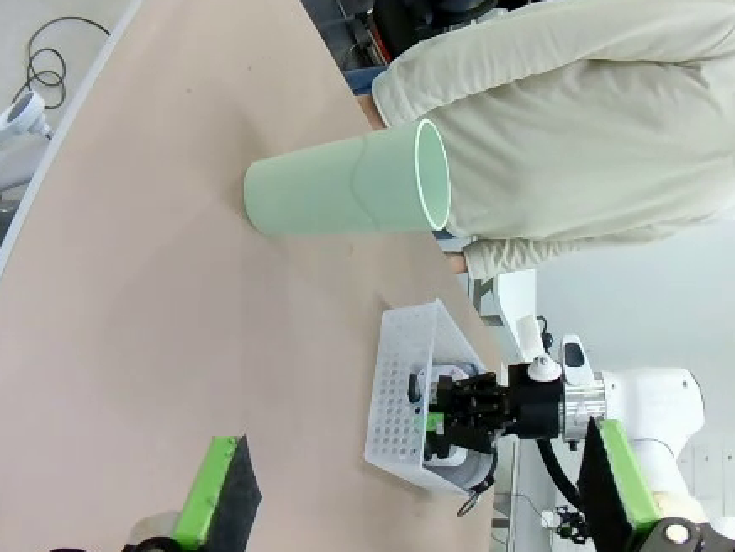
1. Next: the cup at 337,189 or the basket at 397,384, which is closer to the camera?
the cup
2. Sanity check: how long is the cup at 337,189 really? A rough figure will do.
17 cm
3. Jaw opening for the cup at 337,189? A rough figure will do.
7 cm
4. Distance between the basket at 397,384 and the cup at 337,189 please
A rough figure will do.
32 cm
